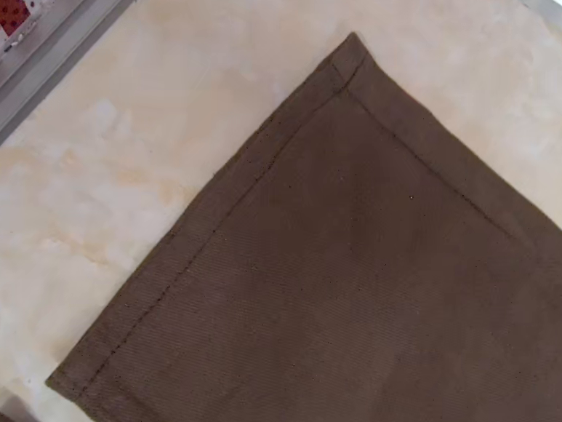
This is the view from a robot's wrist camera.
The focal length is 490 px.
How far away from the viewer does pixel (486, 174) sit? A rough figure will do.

263mm

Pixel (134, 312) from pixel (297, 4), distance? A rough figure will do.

182mm

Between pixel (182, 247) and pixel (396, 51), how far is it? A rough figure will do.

159mm

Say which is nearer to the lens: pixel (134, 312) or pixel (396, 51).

Pixel (134, 312)

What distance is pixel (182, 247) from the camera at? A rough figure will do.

238mm

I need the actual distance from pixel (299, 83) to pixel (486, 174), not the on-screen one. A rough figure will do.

111mm

